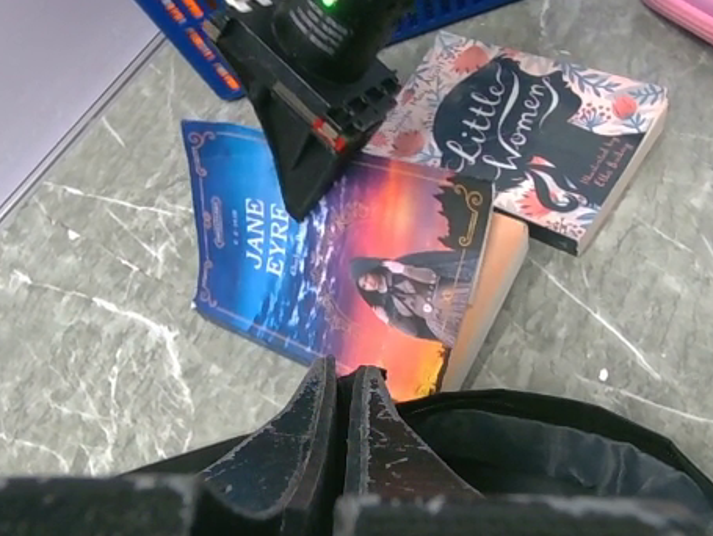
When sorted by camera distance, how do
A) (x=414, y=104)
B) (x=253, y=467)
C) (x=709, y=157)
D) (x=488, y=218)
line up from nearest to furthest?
(x=253, y=467), (x=488, y=218), (x=709, y=157), (x=414, y=104)

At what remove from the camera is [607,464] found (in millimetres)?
275

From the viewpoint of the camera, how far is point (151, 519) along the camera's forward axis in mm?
32

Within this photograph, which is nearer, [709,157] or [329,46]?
[329,46]

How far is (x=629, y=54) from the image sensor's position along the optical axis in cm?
50.3

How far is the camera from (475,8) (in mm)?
571

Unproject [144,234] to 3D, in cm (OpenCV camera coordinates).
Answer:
(-19.1, -3.0, 56.2)

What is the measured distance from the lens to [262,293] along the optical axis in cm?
43.6

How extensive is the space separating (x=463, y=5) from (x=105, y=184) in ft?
1.247

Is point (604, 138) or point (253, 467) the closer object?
point (253, 467)

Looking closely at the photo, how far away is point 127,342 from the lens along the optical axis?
0.504 metres

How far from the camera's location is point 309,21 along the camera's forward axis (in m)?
0.310

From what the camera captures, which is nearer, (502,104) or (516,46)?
(502,104)

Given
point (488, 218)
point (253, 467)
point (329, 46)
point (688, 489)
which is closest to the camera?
point (253, 467)

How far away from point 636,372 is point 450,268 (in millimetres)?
133

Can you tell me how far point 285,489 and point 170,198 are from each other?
0.536 metres

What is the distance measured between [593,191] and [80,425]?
419 mm

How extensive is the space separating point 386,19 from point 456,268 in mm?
146

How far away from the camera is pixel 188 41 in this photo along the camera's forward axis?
0.549 meters

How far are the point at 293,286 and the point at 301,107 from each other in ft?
0.444

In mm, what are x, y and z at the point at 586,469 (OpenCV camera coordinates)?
(110, 96, 282)

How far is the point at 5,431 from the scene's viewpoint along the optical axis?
0.494 metres

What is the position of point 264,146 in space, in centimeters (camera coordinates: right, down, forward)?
(-5.9, -7.7, 39.8)
